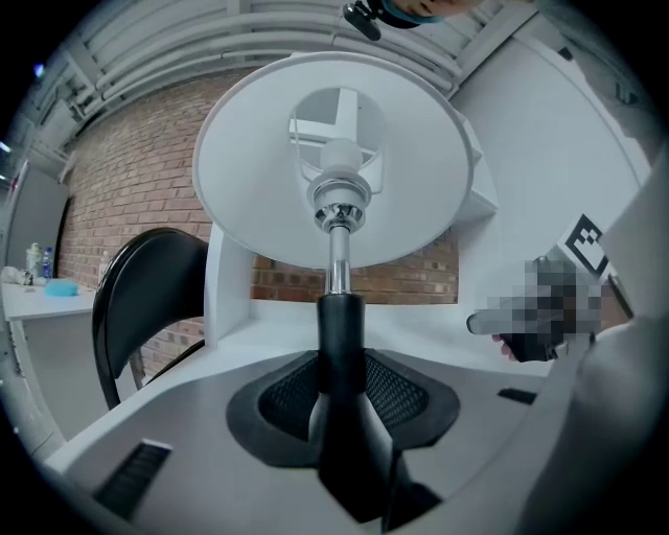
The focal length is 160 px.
How far is the spot at column 339, row 264 from the spot at column 296, row 341?
a. 2 inches b. 3 inches c. 12 inches d. 6 inches
c
Camera-to-spot at column 296, row 341 range?
a. 14 inches b. 9 inches
a
Has the spot at column 341, row 255 got more than 8 inches of space between it and the camera?
a. Yes b. No
b
whats closer to the camera the spot at column 210, row 330 or the spot at column 366, row 355
a. the spot at column 210, row 330 b. the spot at column 366, row 355
b
I'm trying to figure out if the spot at column 339, row 264 or the spot at column 436, row 329 is closer to the camera. Which?
a. the spot at column 436, row 329 b. the spot at column 339, row 264
b
